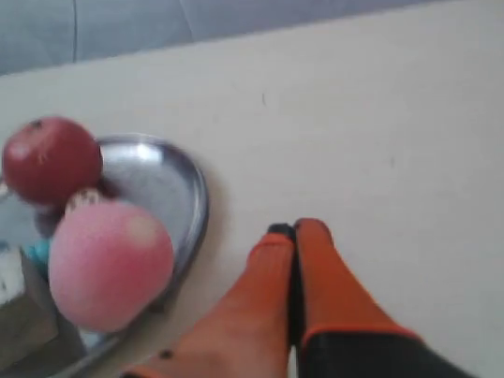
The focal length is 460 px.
State whether the gripper appears to the left or right of the plate at 150,174 in the photo.
A: right B: left

A

Is your hand currently to the left of the red ball at 51,158?
A: Yes B: No

B

Based on the image, should the gripper go left or right to retreat from the pink ball at 112,252?
A: right B: left

A

Toward the plate at 150,174: does the pink ball at 112,252 go closer to the camera or farther from the camera?
A: closer B: farther

B

Does moving the gripper forward 20 cm result in the fingertips stopping short of the red ball at 51,158?
A: No B: Yes

B

